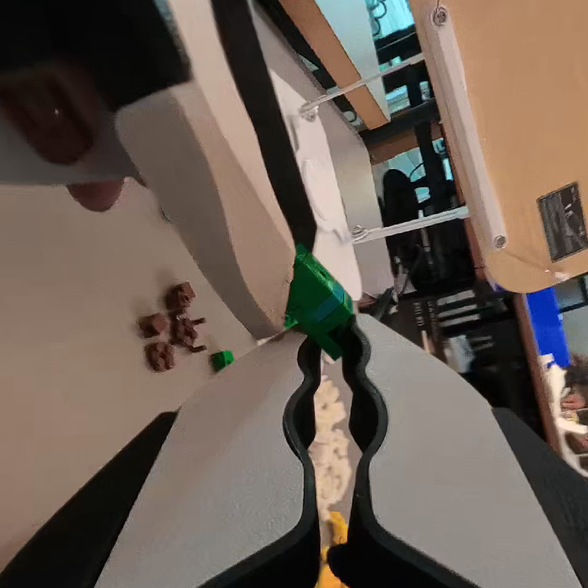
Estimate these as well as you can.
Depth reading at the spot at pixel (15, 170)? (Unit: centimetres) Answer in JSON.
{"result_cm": 10.6}
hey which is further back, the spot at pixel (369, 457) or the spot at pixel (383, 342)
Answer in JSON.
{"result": "spot at pixel (383, 342)"}
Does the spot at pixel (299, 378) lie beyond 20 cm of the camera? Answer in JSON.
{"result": false}
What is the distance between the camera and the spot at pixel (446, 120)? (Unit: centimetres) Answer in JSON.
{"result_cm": 44.8}
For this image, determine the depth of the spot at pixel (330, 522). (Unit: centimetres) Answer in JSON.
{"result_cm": 37.1}
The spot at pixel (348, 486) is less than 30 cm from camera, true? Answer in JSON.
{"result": false}
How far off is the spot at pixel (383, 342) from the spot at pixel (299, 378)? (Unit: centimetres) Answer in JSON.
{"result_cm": 2.3}
